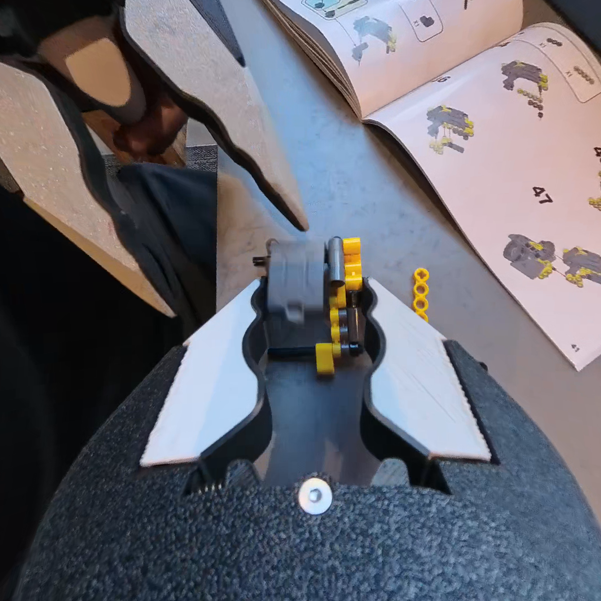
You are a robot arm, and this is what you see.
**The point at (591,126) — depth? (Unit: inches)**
6.3

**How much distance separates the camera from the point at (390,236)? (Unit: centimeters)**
16.1

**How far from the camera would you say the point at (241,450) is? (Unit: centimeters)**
6.8

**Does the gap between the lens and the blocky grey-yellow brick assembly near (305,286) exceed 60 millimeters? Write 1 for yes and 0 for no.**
1

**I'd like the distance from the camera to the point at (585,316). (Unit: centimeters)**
14.0

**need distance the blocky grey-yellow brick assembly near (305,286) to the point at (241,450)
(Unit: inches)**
2.9

